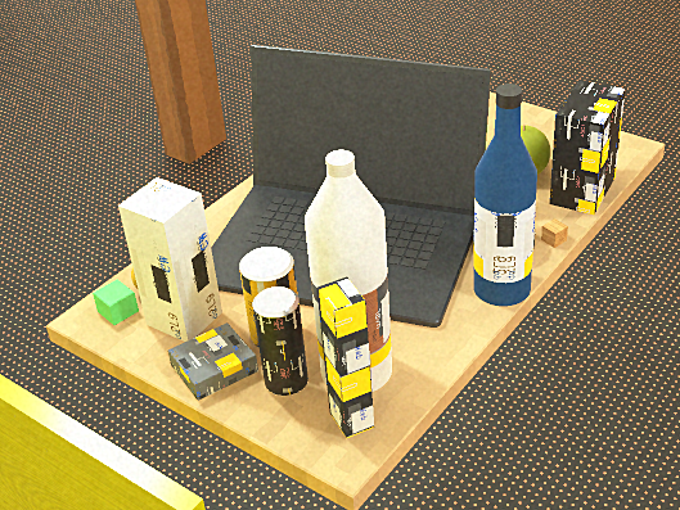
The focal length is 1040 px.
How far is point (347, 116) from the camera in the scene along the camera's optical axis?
4.923ft

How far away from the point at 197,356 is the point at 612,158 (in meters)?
0.67

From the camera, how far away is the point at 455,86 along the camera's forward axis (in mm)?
1430

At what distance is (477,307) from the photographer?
1.36 m

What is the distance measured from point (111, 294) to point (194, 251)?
0.516 feet

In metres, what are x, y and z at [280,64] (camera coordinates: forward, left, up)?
(1.503, 0.085, 0.275)

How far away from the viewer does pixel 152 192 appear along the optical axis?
1.27 meters

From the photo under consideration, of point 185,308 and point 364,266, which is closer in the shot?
point 364,266

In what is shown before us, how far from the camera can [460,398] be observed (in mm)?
2279

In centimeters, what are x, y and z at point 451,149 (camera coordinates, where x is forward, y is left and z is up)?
(146.8, -15.8, 14.9)

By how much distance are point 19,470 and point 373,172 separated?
678 mm

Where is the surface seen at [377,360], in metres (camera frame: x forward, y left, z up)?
(1.231, -0.044, -0.124)

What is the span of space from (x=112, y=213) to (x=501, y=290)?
1785 millimetres

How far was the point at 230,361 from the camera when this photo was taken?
1274 mm

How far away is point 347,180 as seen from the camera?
1097 millimetres

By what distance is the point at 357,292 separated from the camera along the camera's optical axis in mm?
1102

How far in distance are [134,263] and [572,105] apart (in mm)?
635

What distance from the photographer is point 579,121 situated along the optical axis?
55.88 inches

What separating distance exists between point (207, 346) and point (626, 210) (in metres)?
1.75
